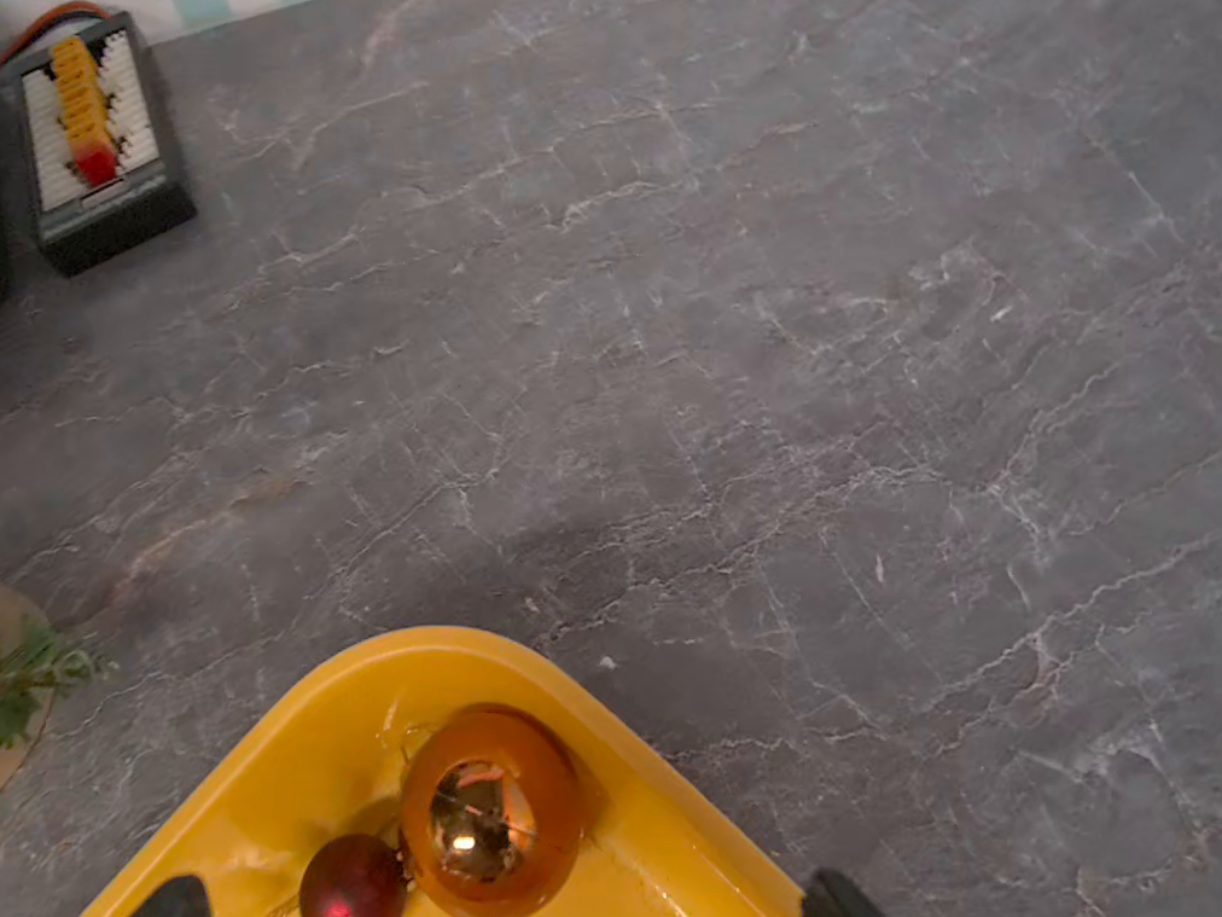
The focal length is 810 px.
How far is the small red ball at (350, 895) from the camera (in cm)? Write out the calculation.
Real size ≈ 2.7 cm
Edge pixels: (300, 895), (405, 895)
Apparent size = 405 - 300 = 105 px
Depth = focal length × real size / apparent size = 810 × 2.7 / 105 = 20.8 cm
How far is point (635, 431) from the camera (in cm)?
28.5
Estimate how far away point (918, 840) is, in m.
0.213
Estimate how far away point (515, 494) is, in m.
0.282
